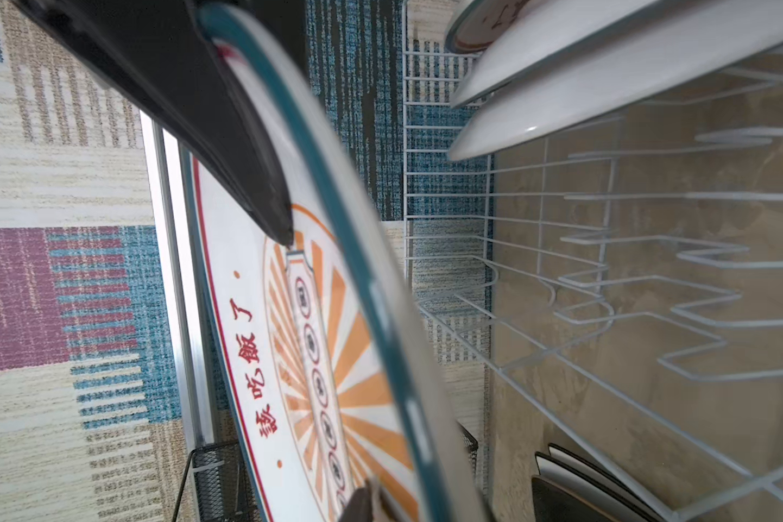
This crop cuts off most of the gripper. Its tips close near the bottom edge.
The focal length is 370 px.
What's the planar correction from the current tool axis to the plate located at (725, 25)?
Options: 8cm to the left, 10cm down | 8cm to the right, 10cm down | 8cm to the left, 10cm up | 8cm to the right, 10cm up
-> 8cm to the right, 10cm up
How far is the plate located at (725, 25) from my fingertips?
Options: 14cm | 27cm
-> 14cm
